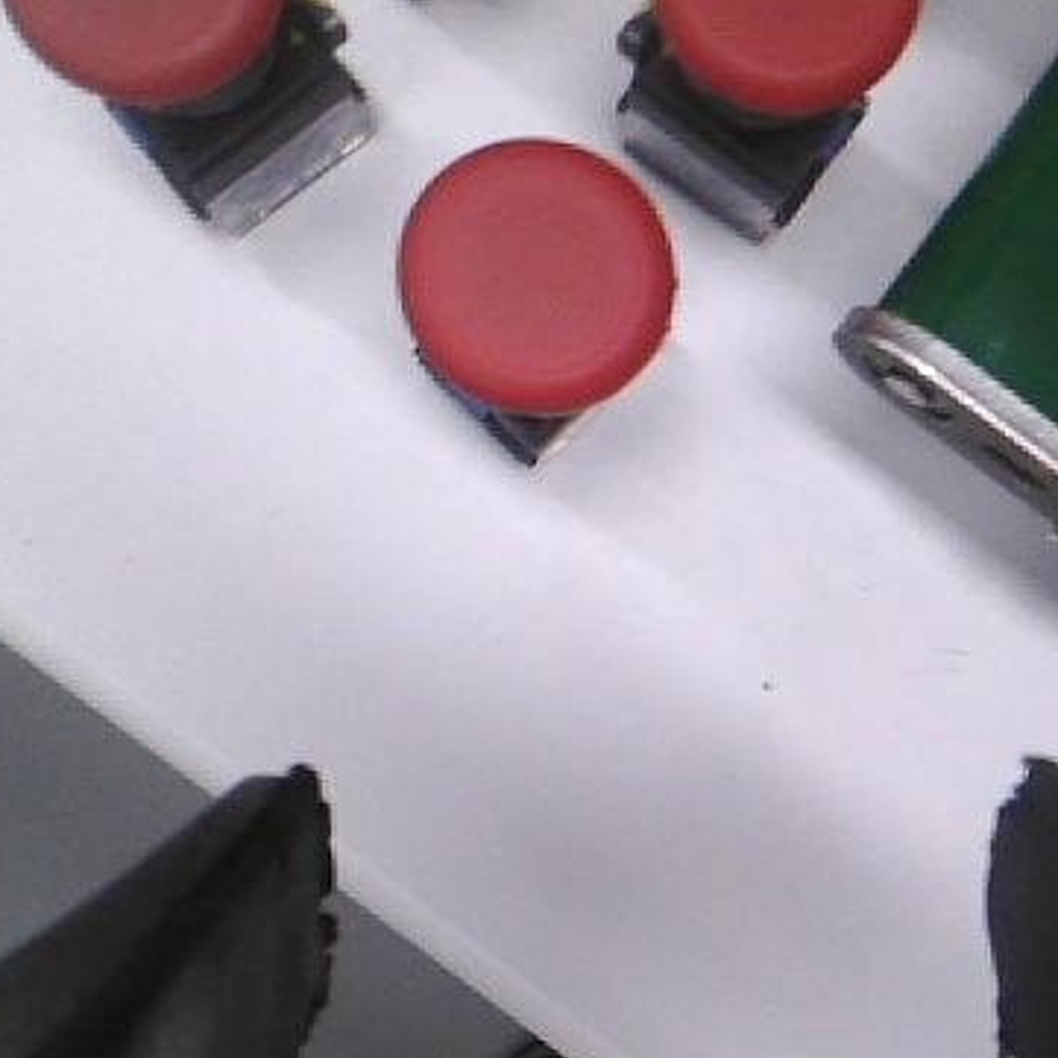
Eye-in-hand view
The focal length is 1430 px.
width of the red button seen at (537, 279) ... 37 millimeters
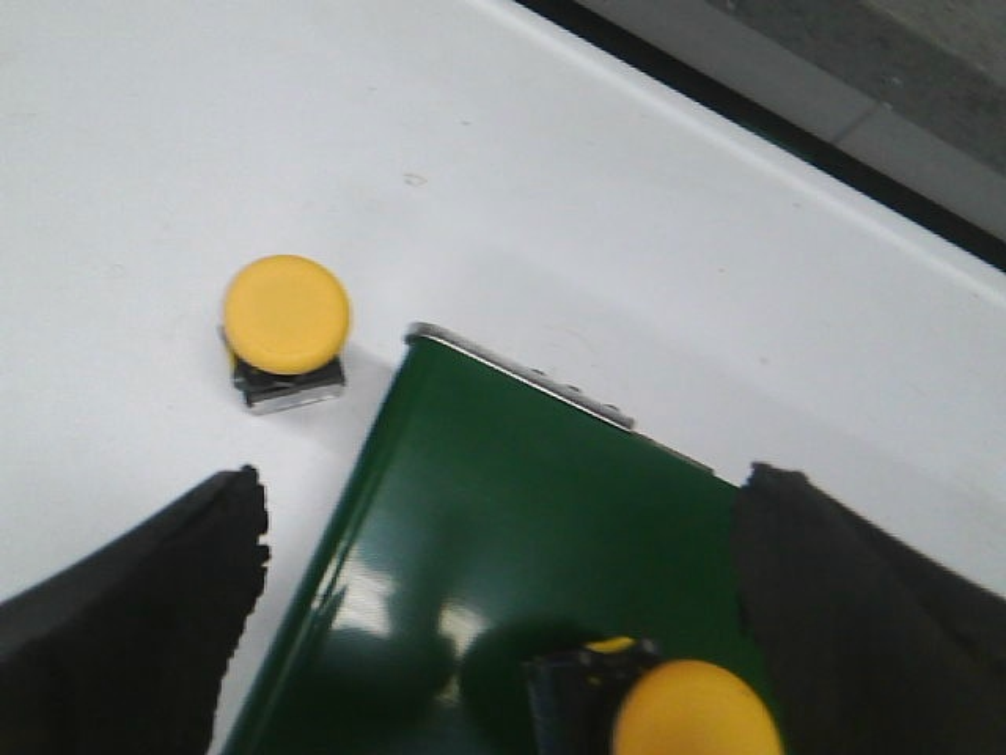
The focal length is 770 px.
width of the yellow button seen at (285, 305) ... 37 millimeters
